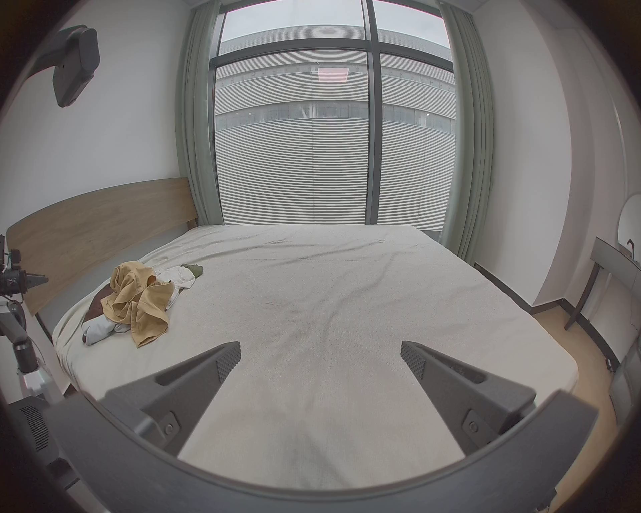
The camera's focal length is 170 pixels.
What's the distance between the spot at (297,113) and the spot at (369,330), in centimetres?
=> 160.9 cm.
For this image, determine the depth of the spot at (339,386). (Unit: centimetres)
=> 28.3 cm.
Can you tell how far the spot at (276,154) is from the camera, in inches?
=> 51.9 in.
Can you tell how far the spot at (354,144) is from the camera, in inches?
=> 50.7 in.
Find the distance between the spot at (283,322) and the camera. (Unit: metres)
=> 0.446 m.
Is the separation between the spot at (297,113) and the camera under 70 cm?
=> No.
